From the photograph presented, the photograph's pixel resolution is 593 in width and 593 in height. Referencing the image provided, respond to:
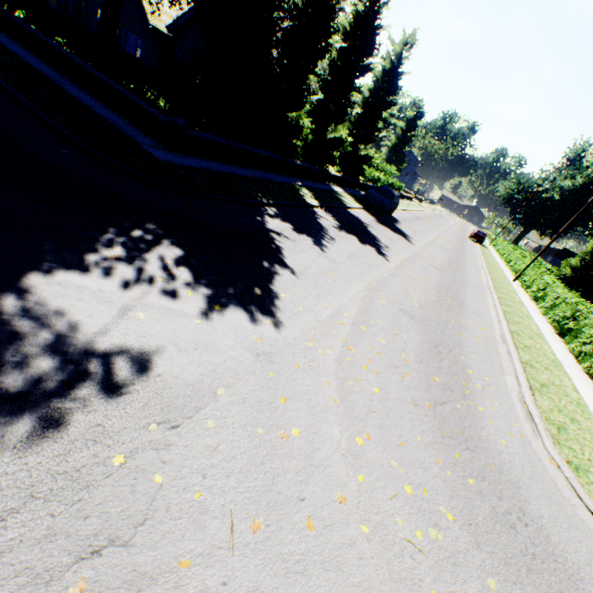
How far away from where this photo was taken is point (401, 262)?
1212 cm

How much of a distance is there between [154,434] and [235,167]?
11.4 m

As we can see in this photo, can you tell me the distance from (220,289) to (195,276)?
1.48ft

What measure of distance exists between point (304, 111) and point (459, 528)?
2065 centimetres

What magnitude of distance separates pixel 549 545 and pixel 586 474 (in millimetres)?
2480

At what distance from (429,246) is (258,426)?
61.6ft

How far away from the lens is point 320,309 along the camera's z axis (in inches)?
228

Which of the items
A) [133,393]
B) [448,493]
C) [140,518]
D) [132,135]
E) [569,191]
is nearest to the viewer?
[140,518]

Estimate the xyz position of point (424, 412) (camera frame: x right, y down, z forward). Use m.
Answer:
(2.01, 1.82, 4.65)

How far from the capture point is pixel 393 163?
61812 millimetres

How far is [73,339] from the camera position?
2994 mm

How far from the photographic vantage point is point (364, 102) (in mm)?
21766

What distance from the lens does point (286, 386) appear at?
3783 mm

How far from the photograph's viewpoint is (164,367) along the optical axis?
3.21 metres

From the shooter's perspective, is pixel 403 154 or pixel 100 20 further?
pixel 403 154

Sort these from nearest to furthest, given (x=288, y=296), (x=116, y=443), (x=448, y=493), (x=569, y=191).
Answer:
1. (x=116, y=443)
2. (x=448, y=493)
3. (x=288, y=296)
4. (x=569, y=191)

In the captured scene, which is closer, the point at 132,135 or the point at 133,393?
the point at 133,393

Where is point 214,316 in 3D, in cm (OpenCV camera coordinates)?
(-117, 28, 423)

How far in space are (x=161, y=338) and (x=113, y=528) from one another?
6.11 feet

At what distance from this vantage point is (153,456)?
8.16ft

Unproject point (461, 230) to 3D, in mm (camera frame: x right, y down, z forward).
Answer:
(29111, -11661, 52188)

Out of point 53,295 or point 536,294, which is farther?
point 536,294

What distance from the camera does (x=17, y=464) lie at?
81.4 inches
